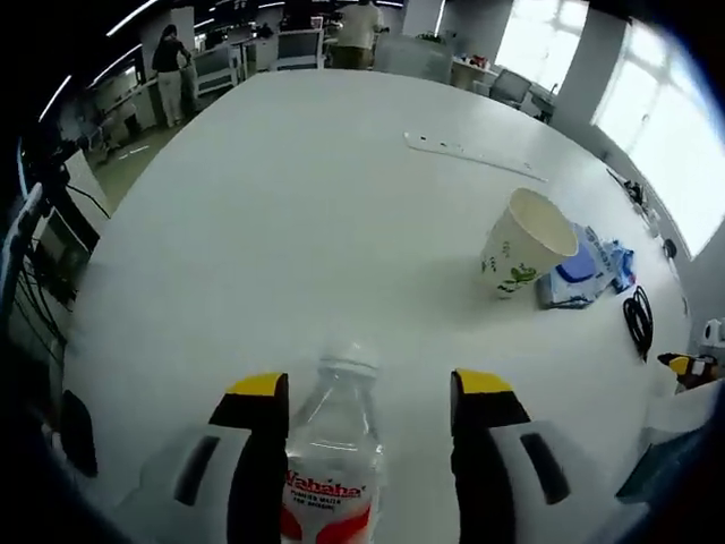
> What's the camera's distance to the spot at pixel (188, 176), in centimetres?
approximately 23.7 cm
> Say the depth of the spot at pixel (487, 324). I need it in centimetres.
approximately 17.8 cm
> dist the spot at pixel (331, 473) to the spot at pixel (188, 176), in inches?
approximately 14.3 in
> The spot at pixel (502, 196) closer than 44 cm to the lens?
yes
